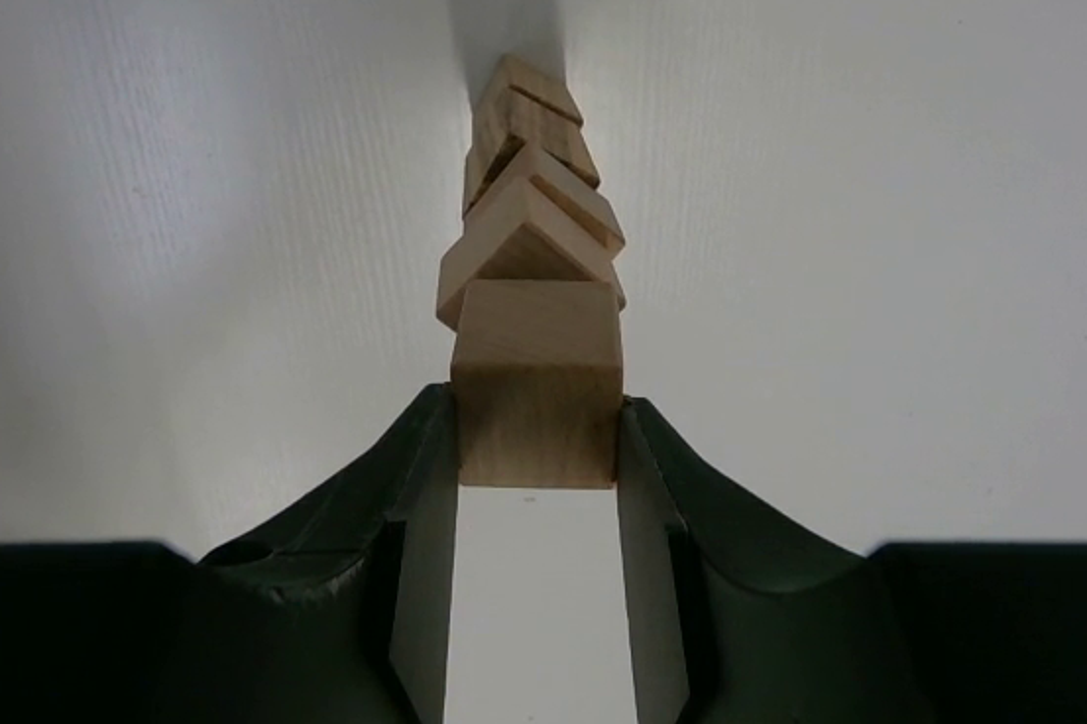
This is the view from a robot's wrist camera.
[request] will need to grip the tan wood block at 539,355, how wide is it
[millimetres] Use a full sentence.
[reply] The real-world width of the tan wood block at 539,355 is close to 29 mm.
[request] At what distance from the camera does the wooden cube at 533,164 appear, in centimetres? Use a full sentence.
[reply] Seen from the camera, the wooden cube at 533,164 lies at a depth of 19.2 cm.
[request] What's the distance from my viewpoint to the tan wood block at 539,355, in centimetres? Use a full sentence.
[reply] Seen from the camera, the tan wood block at 539,355 lies at a depth of 13.6 cm.
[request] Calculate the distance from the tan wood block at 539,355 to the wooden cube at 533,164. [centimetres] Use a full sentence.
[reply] The wooden cube at 533,164 lies at a distance from the tan wood block at 539,355 of about 7.1 cm.
